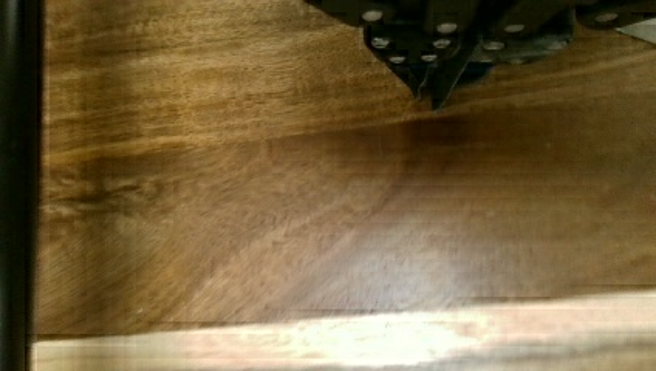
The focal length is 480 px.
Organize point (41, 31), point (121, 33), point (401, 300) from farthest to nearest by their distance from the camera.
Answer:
1. point (121, 33)
2. point (401, 300)
3. point (41, 31)

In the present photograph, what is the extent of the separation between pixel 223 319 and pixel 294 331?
2.9 centimetres

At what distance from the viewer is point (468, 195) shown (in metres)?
0.188

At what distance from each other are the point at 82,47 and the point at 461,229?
0.608ft

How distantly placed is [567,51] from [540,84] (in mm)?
17

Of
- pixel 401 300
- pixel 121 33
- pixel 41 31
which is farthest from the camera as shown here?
pixel 121 33

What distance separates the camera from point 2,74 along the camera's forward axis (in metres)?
0.141

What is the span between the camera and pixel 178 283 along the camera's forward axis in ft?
0.641

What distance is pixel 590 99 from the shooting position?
189 mm

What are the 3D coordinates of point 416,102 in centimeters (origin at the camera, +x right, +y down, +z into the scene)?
(3.4, -3.2, 19.6)

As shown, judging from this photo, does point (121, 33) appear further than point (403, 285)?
Yes

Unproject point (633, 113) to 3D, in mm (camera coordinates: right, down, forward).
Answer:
(116, -26, 186)

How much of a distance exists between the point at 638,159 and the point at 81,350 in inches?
9.18

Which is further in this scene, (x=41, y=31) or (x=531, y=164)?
(x=531, y=164)

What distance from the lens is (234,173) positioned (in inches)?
7.89

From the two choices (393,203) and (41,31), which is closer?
(41,31)

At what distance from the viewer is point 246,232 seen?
0.642 feet

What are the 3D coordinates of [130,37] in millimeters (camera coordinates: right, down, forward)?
(-92, -64, 216)

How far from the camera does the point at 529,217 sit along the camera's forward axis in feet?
0.605

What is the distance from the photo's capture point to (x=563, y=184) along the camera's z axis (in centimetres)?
18.5

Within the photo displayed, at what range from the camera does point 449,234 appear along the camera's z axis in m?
0.187

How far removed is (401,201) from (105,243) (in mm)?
125

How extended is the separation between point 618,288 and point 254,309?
0.138m
